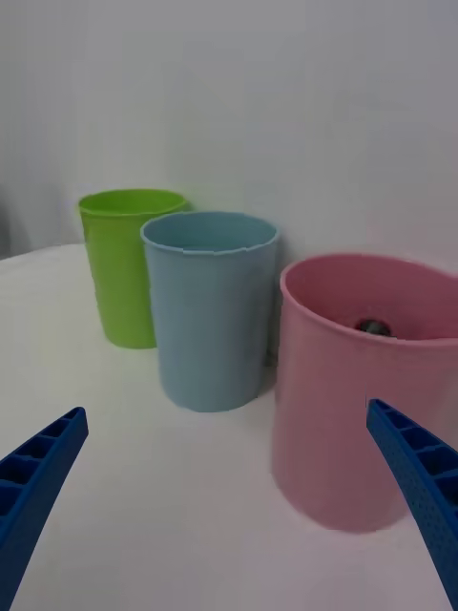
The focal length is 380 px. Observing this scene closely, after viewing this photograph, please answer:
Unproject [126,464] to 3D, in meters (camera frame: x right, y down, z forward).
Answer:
(-0.111, 0.176, 0.421)

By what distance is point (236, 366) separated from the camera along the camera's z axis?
1.512ft

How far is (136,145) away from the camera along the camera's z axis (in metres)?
0.669

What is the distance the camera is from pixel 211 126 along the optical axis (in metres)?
0.513

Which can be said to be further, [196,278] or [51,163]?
[51,163]

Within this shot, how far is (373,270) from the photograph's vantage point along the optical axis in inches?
14.62

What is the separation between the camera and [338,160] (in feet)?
1.280

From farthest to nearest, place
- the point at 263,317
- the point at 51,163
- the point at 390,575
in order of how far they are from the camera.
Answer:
the point at 51,163, the point at 263,317, the point at 390,575

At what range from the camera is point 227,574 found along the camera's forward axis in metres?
0.322

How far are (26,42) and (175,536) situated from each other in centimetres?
108.7

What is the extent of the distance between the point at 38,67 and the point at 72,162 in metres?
0.231

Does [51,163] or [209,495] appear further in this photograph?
[51,163]

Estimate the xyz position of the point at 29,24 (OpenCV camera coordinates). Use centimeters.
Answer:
(-44.3, -64.3, 84.0)

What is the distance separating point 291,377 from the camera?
0.322 metres

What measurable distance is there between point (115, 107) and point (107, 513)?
655mm

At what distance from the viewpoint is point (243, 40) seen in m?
0.429

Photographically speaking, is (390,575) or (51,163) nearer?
(390,575)

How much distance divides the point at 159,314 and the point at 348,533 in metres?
0.303

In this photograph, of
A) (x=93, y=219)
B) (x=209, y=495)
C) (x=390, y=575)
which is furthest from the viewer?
(x=93, y=219)

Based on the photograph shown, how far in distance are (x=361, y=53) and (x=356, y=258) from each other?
0.187m

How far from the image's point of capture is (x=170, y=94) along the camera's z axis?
21.90 inches

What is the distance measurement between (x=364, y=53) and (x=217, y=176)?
24.6cm

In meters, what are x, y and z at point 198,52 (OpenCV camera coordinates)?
(-0.034, -0.336, 0.487)
